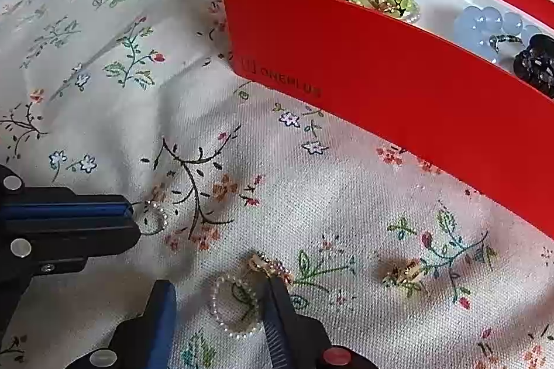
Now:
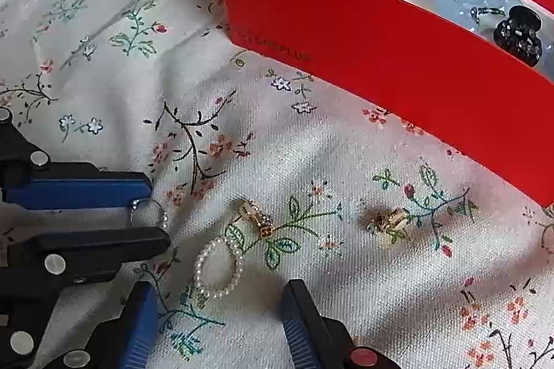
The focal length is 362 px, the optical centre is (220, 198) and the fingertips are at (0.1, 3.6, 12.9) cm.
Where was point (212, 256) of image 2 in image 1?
[217, 312]
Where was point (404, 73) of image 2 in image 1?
[423, 110]
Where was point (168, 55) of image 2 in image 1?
[167, 87]
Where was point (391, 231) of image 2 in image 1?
[407, 284]
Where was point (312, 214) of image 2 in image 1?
[322, 270]
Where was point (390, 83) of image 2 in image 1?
[407, 120]
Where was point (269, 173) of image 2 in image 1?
[279, 225]
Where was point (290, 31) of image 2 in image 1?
[300, 62]
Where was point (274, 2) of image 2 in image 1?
[283, 31]
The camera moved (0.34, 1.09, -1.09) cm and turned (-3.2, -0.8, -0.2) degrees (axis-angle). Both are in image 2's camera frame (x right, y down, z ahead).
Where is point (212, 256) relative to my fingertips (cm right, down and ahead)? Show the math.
Match in image 1: (217, 312)
Lens distortion: too large to triangulate
Estimated depth ≈ 12.8 cm
Right of the camera = (x − centre x) × depth ÷ focal length = (212 − 220) × 12.8 ÷ 362 = -0.3 cm
Down from the camera = (y − centre y) × depth ÷ focal length = (256 − 198) × 12.8 ÷ 362 = 2.1 cm
From the fingertips = (right, down, depth) − fingertips = (-0.3, 2.1, 12.8) − (0.1, 3.6, 12.9) = (-0.4, -1.5, -0.1) cm
Between the fingers? maybe
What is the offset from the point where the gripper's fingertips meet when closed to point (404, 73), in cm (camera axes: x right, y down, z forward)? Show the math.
Match in image 1: (423, 110)
Lens distortion: noticeable, but triangulation still works here
Without the rotation = (423, 110) rotated by (3.2, 0.8, 0.2) degrees = (433, 88)
Parallax in x = 433 − 404 = 29 px
Pixels from centre = 433 − 220 = 213 px
Depth = (focal length × move right − pixels from centre × move ahead) ÷ parallax = (362 × 0.34 − 213 × (-1.09)) ÷ 29 = (123.08 − (-232.17)) ÷ 29 = 355.25 ÷ 29 = 12.2 cm
Right of the camera ≈ 7.2 cm
Down from the camera ≈ -4.9 cm
From the fingertips = (right, down, depth) − fingertips = (7.2, -4.9, 12.2) − (0.1, 3.6, 12.9) = (7.1, -8.5, -0.7) cm
Between the fingers? no
